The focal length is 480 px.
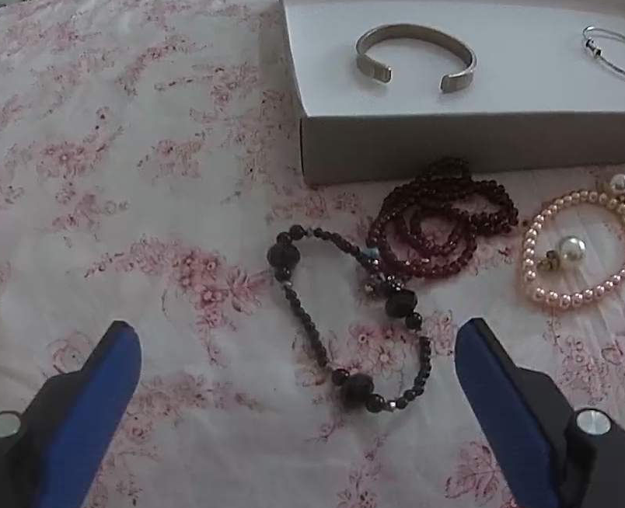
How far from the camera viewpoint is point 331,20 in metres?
0.280

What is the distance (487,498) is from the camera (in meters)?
0.120

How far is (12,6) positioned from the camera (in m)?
0.356

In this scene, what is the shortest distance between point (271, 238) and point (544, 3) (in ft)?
0.996

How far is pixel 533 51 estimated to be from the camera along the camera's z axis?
26.2 cm

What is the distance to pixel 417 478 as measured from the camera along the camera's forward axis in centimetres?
12.5

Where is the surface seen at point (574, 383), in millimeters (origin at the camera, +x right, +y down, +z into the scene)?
(87, 45, 139)

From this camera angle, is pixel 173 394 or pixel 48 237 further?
pixel 48 237

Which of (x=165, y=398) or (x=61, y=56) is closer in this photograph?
(x=165, y=398)

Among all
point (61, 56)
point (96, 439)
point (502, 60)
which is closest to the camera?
point (96, 439)

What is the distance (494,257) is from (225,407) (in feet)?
0.359

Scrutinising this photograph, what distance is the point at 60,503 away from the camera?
0.066 meters

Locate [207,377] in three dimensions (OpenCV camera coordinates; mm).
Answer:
(-33, 39, 145)

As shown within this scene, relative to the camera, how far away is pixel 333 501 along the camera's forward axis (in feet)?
0.399

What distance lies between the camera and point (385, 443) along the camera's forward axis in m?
0.132

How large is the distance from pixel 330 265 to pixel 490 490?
94mm

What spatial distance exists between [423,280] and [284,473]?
81 mm

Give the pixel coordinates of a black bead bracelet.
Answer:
(340,313)
